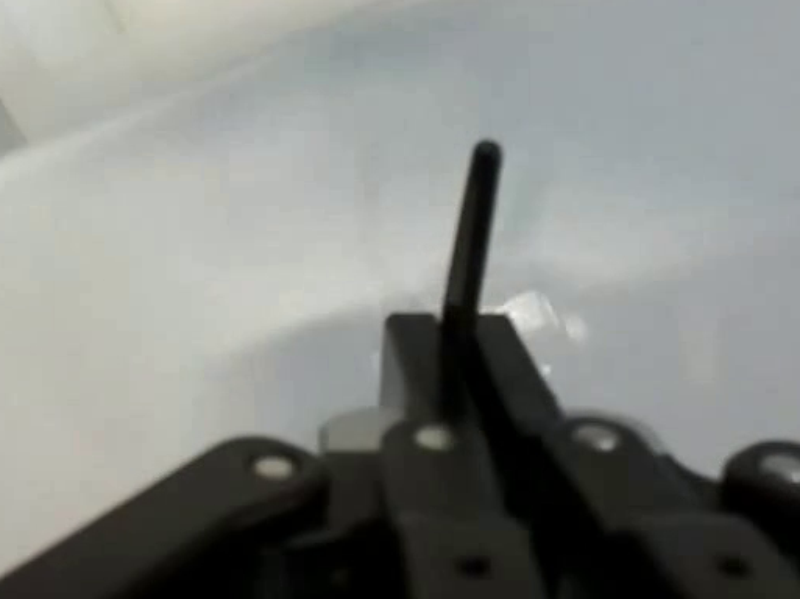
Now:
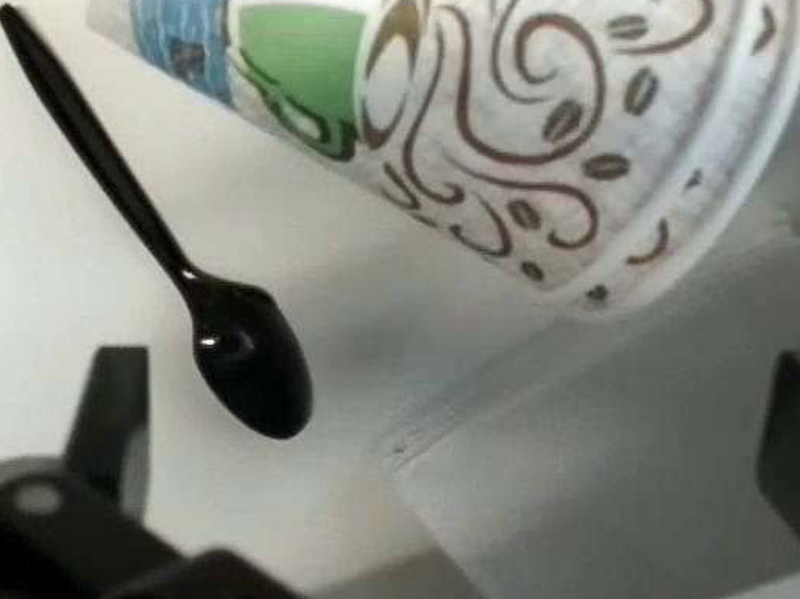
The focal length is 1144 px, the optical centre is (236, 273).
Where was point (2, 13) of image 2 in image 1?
out of view
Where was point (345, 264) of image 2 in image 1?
out of view
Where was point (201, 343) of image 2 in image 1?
out of view
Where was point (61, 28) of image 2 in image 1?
out of view
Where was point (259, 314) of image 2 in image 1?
out of view
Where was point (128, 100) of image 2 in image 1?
out of view
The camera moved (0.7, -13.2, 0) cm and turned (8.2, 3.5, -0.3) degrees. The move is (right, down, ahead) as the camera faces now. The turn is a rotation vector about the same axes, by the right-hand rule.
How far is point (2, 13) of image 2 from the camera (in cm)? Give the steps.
Same point in image 1: out of view, so can't triangulate
Estimated depth ≈ 26.8 cm
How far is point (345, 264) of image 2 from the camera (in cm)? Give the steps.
Same point in image 1: out of view, so can't triangulate
Estimated depth ≈ 30.1 cm
